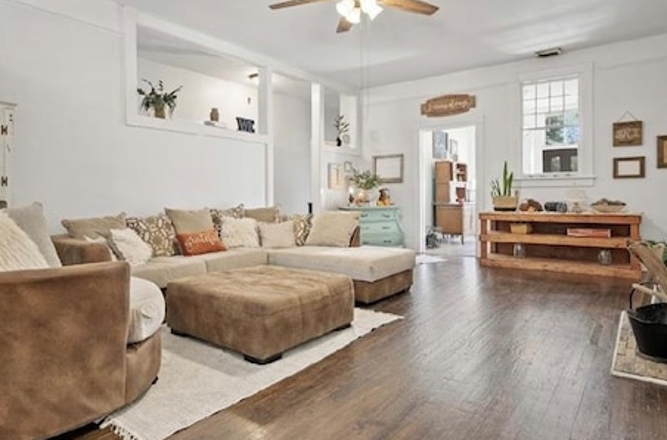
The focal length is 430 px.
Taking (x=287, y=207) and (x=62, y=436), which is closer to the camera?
(x=62, y=436)

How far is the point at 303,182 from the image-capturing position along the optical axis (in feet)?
26.2

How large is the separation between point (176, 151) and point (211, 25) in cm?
148

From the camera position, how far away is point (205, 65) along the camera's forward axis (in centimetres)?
584

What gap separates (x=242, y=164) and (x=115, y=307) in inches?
162

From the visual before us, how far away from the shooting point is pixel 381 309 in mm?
3815

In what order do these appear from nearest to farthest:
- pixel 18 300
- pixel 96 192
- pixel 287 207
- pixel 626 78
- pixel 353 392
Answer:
pixel 18 300
pixel 353 392
pixel 96 192
pixel 626 78
pixel 287 207

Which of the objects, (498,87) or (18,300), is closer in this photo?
(18,300)

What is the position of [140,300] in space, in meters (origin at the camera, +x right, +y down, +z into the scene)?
(-0.98, 0.41, 2.09)

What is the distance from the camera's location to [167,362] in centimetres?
246

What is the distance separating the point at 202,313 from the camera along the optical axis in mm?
2697

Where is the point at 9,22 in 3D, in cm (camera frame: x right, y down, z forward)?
(-273, -166, 335)

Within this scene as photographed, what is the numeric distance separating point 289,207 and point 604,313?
17.2ft

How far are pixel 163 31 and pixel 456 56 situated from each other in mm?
3989

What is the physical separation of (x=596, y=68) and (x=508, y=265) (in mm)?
2855

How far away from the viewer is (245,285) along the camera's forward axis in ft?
9.35

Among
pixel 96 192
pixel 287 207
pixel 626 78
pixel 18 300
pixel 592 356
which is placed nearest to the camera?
pixel 18 300

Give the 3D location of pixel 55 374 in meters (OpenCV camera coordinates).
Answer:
(-1.09, 0.61, 1.60)

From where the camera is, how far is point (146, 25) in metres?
4.41

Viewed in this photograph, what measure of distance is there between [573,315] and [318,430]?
2746 millimetres

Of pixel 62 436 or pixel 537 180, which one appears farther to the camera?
pixel 537 180

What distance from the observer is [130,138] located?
433 cm

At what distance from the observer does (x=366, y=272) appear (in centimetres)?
382
